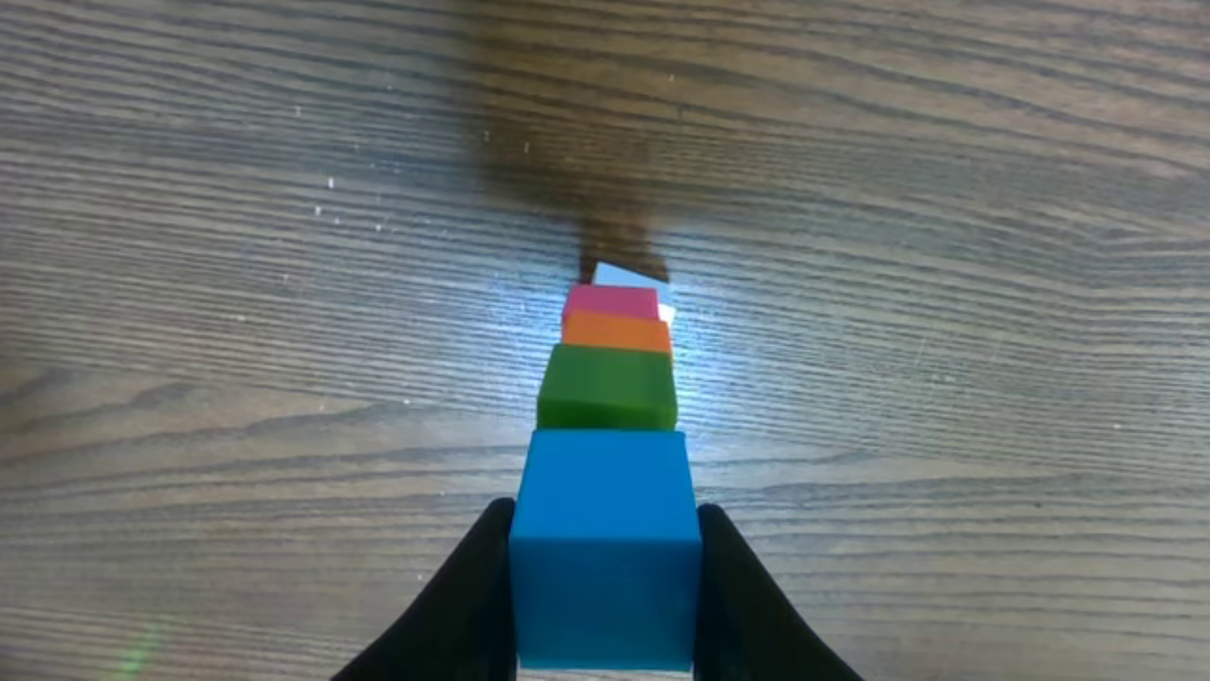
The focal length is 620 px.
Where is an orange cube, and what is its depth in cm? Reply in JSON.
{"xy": [594, 330], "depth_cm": 14.5}
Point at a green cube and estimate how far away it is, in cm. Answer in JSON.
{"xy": [607, 386], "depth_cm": 12.2}
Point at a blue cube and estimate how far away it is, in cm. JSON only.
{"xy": [607, 536], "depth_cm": 8.2}
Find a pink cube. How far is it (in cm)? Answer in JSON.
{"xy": [624, 301], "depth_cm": 16.9}
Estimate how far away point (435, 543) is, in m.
0.254
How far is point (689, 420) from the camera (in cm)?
22.9
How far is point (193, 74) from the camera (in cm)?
19.1
